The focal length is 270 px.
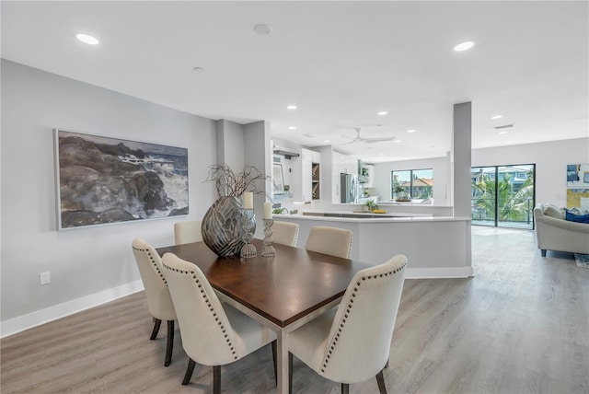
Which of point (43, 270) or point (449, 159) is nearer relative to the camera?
point (43, 270)

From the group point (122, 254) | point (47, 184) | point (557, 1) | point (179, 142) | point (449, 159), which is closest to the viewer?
point (557, 1)

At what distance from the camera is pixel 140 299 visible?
321cm

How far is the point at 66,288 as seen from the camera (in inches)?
111

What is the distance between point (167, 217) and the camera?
12.3 ft

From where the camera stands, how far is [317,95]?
3340 mm

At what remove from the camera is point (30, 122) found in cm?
257

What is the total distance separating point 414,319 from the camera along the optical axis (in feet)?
8.67

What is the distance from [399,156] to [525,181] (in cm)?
356

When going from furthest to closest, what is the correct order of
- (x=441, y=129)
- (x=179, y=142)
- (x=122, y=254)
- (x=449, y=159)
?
(x=449, y=159) > (x=441, y=129) > (x=179, y=142) > (x=122, y=254)

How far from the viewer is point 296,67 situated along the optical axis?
102 inches

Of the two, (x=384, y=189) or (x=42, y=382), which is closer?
(x=42, y=382)

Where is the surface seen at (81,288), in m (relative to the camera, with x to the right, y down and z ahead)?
(-2.36, 1.01, 2.94)

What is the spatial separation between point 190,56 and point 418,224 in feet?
11.4

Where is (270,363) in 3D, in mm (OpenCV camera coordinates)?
(-187, 1277, 2041)

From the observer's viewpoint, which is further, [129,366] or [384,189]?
[384,189]

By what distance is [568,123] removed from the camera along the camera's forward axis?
5031mm

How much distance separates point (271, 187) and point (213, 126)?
1416 millimetres

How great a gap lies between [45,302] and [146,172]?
170 centimetres

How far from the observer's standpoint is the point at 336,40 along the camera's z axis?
212 centimetres

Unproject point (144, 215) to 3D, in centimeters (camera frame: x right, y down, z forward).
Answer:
(-196, 25, 345)

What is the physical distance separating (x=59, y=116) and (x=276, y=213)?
3148mm

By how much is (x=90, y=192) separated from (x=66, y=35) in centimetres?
158
